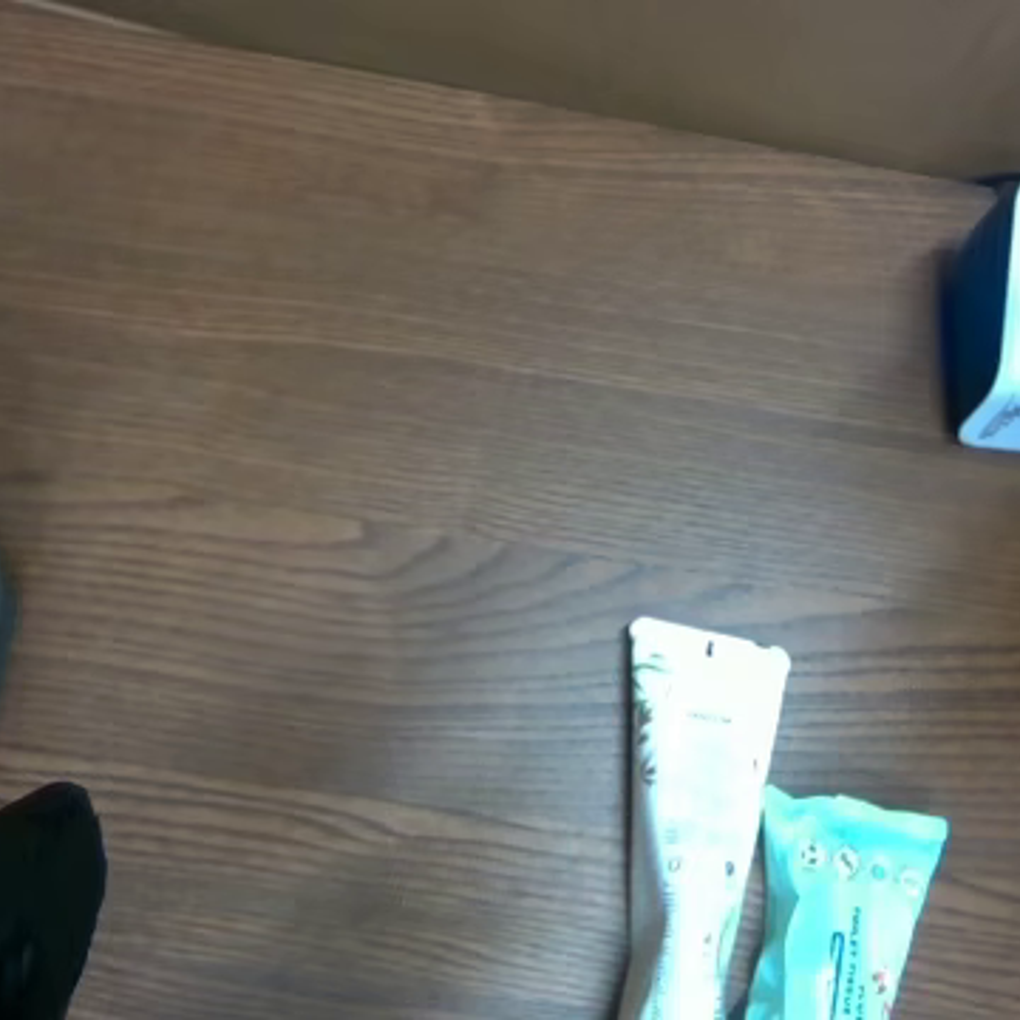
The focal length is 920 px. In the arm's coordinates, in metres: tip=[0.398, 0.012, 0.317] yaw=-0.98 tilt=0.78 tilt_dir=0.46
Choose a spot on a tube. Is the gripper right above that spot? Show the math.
Tube: at (854, 851)
Going straight down, the gripper lands at: (474, 817)
Offset right in the image ≈ 0.160 m
Offset up in the image ≈ -0.013 m
Image right, in the arm's axes = (cos(yaw), sin(yaw)) = (cos(-0.98), sin(-0.98)) = (0.557, -0.830)
Image up, in the arm's axes = (-sin(yaw), cos(yaw)) = (0.830, 0.557)
Move = offset right × image right + offset up × image up = 0.160 × (0.557, -0.830) + (-0.013) × (0.830, 0.557) = (0.078, -0.140) m
New position = tip + move = (0.398, 0.012) + (0.078, -0.140) = (0.476, -0.128) m
Distance to move = √(0.078² + (-0.140)²) = 0.160 m
Lined up (within 0.02 m)? 0.160 ≥ 0.02, so no
